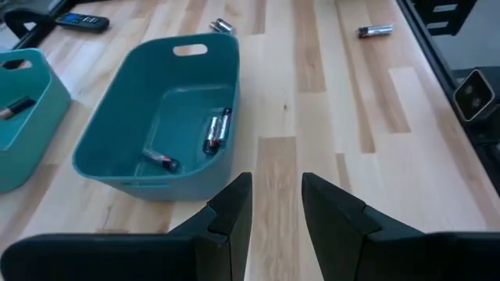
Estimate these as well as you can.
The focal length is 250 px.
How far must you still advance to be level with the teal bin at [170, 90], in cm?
Roughly 28.5 centimeters ahead of the tips.
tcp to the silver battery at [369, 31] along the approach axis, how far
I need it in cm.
33.1 centimeters along the approach axis.
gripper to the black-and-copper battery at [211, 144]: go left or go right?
Left for the black-and-copper battery at [211, 144].
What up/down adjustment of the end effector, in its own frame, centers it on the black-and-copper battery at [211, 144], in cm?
You'd move 4.9 centimeters down.
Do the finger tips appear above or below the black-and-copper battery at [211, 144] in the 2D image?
The finger tips appear below the black-and-copper battery at [211, 144] in the 2D image.
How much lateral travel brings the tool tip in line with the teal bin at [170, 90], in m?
Roughly 0.133 meters left.
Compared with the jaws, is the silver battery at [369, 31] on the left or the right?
I'd say right.
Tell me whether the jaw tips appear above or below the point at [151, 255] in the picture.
In the picture, the jaw tips are above the point at [151, 255].
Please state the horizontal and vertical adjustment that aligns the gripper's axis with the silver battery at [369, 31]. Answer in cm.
Go 17.0 centimeters right and 8.5 centimeters up.
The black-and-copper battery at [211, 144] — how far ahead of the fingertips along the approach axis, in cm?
About 18.8 centimeters, forward only.
